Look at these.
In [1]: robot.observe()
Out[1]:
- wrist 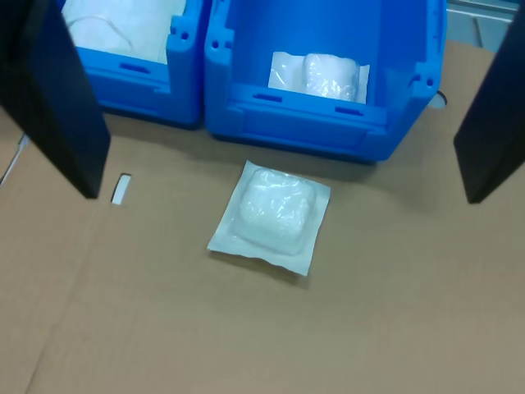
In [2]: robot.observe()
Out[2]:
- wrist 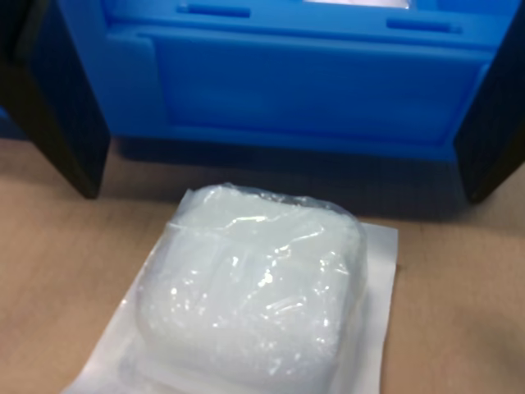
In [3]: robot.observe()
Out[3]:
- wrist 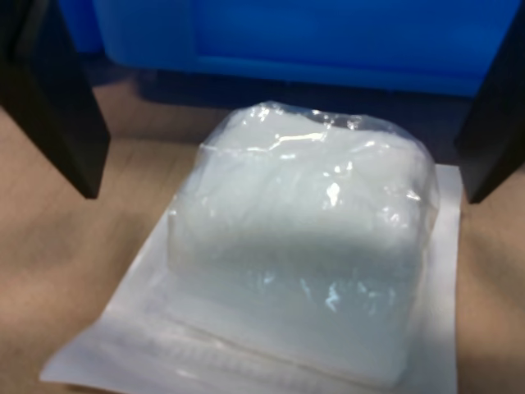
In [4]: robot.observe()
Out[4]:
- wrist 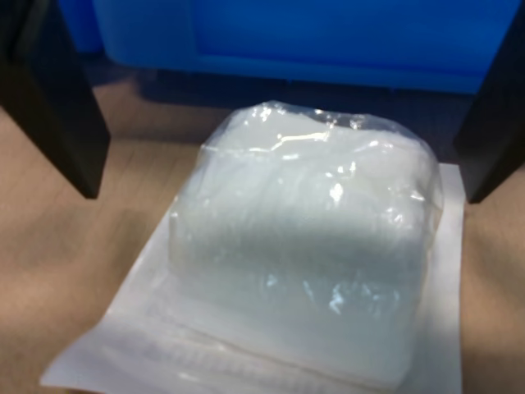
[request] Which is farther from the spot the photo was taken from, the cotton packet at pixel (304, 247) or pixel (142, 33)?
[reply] pixel (142, 33)
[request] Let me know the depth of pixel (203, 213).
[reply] roughly 3.7 inches
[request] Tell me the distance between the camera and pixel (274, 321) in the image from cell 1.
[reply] roughly 13.3 inches
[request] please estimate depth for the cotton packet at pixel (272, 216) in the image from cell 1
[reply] roughly 13.8 inches
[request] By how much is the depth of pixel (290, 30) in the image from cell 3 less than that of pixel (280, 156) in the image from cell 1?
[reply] 10.7 inches
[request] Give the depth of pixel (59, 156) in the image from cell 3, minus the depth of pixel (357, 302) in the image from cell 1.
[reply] -10.0 inches
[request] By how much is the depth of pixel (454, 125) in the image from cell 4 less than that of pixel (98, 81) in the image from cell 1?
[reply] 8.0 inches
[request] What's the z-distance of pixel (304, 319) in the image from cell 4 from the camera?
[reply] roughly 3.5 inches
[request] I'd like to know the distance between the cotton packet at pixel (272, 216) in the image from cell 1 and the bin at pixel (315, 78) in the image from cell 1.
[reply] roughly 5.1 inches
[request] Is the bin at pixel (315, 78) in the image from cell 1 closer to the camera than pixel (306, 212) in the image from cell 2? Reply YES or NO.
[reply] NO
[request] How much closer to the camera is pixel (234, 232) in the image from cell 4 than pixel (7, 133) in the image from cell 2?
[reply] 4.0 inches
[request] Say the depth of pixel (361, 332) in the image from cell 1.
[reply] roughly 13.5 inches
